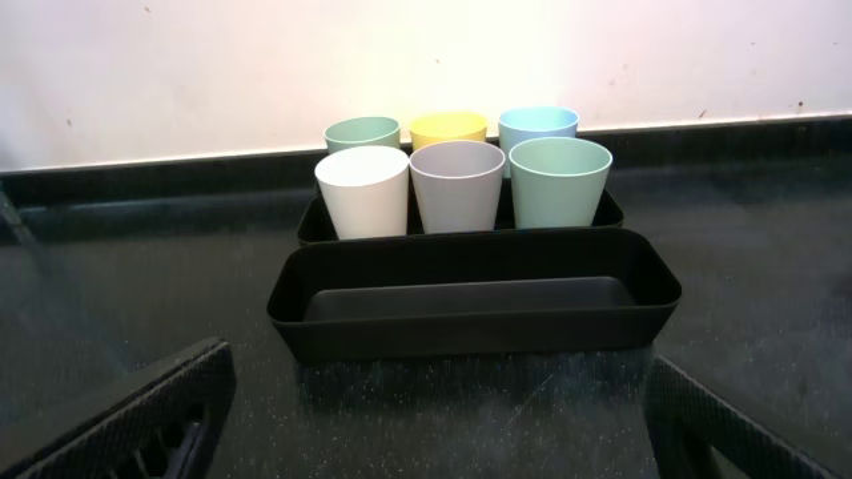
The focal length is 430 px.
Ignore everything else; how wide is the green cup at (546, 159)? Answer in a sentence.
From the image, the width of the green cup at (546, 159) is estimated at 67 mm.
The black tray at (542, 290) — real length? Answer in a sentence.
The object referred to as the black tray at (542, 290) is roughly 260 mm long.
Between the green cup at (546, 159) and the blue cup at (519, 128), what's the distance? Answer in a sentence.
The direct distance between the green cup at (546, 159) and the blue cup at (519, 128) works out to 44 mm.
Which is further into the scene, the yellow cup at (462, 124) or the green cup at (546, 159)? Answer in a sentence.
Between the green cup at (546, 159) and the yellow cup at (462, 124), the one that lies farther from the camera is the yellow cup.
